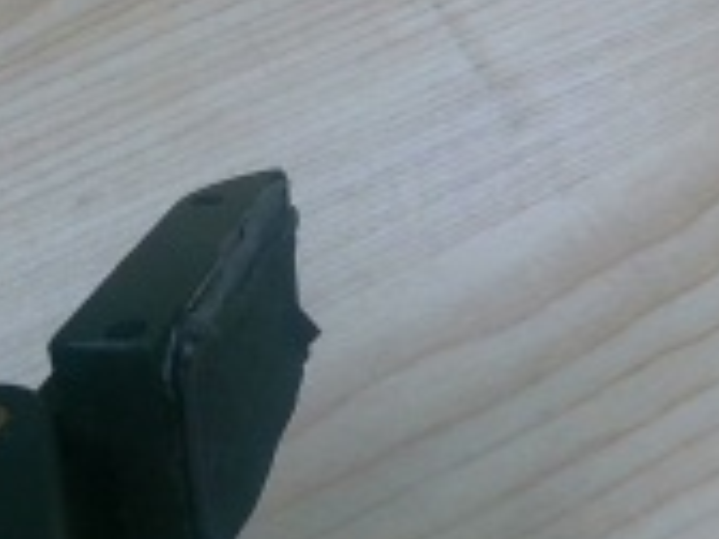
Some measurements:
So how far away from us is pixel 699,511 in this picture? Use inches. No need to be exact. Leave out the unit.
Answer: 6
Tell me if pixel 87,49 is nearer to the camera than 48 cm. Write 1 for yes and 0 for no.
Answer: 1
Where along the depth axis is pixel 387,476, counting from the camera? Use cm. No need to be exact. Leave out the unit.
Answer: 17
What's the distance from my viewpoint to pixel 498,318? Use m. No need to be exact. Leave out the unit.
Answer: 0.18
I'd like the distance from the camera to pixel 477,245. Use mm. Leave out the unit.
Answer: 183
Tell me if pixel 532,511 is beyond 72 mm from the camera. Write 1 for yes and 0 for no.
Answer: 1
